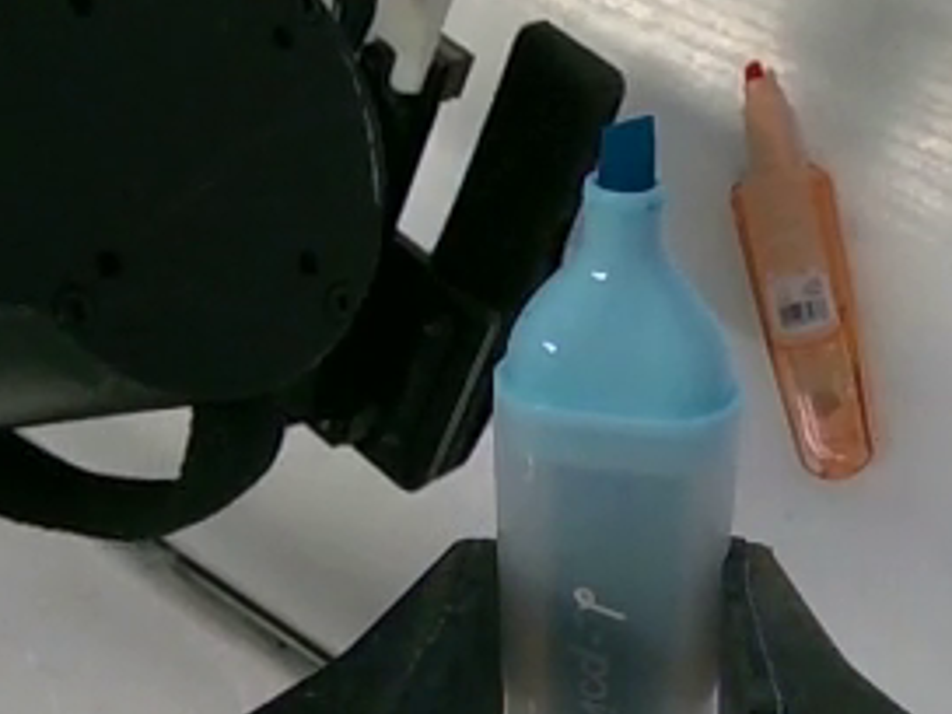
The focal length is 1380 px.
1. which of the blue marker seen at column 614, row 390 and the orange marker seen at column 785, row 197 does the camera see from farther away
The orange marker.
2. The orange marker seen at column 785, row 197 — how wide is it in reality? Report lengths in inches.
0.9 inches.
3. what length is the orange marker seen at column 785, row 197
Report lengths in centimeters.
11.4 centimeters.
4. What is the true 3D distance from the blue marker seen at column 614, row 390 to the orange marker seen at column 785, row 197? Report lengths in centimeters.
24.4 centimeters.
